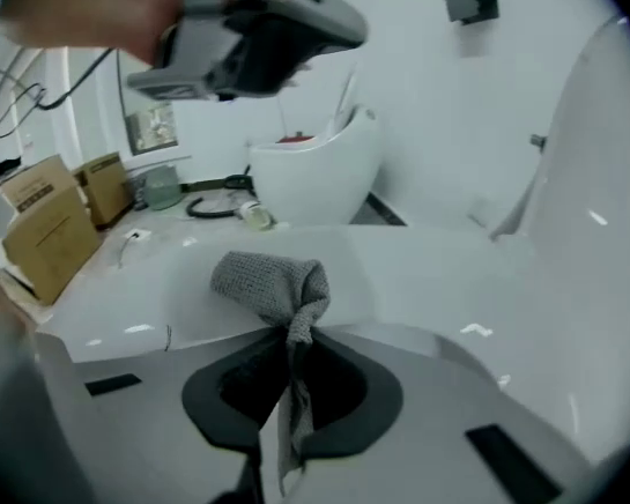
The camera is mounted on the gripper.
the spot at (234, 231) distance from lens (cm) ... 92.1
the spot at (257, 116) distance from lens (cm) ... 114.8
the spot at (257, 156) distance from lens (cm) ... 73.4
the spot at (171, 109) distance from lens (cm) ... 95.8
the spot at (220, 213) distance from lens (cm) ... 103.1
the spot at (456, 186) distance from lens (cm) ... 57.0
